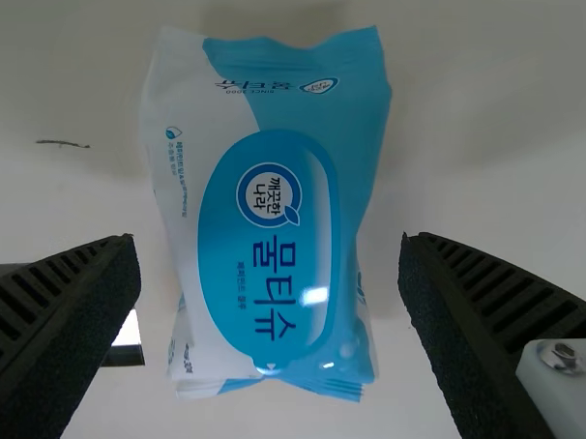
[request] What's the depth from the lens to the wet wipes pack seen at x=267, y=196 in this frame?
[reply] 4.5 inches
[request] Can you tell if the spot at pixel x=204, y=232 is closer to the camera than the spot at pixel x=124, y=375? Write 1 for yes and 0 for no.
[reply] 1
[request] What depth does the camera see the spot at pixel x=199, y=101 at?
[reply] 4.7 inches
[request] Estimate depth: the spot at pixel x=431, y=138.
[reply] 6.7 inches
